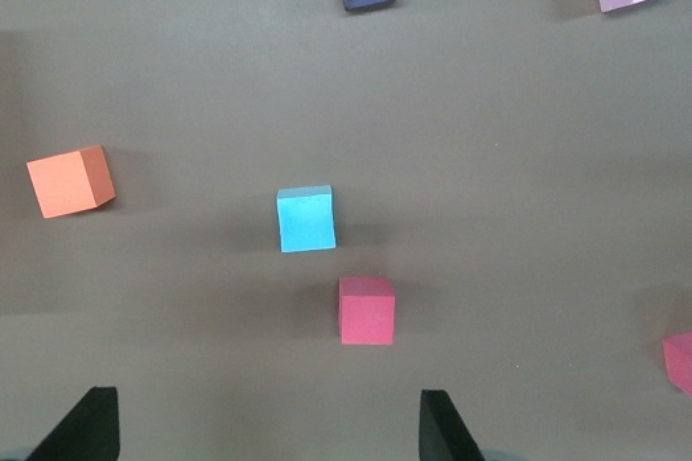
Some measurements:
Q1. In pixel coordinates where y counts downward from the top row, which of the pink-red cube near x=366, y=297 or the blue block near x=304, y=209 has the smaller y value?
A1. the blue block

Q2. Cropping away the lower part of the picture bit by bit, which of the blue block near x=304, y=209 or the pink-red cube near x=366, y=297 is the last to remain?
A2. the blue block

